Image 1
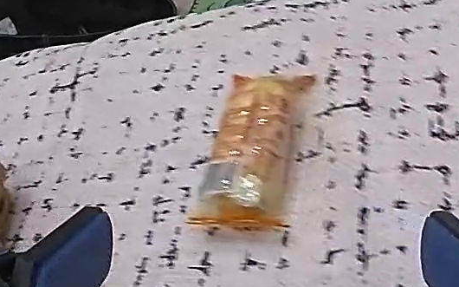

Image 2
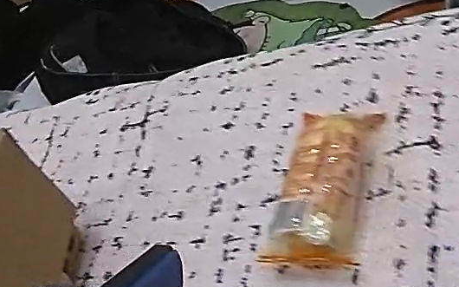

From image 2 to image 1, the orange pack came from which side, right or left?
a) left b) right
b
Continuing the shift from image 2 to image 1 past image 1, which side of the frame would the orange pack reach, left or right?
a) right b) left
b
